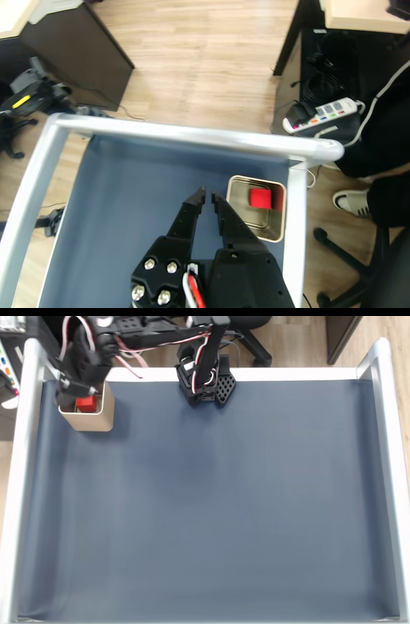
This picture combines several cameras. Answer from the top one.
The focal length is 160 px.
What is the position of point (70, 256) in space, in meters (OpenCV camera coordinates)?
(-0.265, 0.209, 0.319)

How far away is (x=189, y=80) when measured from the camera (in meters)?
1.145

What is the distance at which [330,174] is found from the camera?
893mm

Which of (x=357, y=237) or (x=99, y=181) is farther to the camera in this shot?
(x=357, y=237)

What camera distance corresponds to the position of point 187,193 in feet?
1.064

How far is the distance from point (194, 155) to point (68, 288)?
0.364 meters

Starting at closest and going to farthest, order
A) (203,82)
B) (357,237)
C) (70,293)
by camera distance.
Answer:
(70,293), (357,237), (203,82)

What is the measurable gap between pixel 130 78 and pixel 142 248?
1308 millimetres

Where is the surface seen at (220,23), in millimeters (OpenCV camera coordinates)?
(159, -1018, 1231)

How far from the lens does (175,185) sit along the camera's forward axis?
332 mm

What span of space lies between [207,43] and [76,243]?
1391 millimetres

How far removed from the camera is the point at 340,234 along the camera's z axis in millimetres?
811

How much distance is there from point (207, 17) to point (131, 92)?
870mm

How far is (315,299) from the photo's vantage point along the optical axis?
760 mm

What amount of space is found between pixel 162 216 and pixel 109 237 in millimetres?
119

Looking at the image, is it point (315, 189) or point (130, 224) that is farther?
point (315, 189)

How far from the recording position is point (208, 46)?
3.928 feet

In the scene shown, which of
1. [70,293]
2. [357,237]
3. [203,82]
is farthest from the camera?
[203,82]

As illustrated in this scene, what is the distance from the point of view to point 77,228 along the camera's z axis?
1.087 ft

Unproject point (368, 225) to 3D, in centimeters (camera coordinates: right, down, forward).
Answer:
(86.3, 37.0, 79.4)

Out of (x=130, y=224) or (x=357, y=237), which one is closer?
(x=130, y=224)

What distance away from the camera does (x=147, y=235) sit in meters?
0.317

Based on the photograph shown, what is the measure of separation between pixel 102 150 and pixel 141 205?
16.5 cm
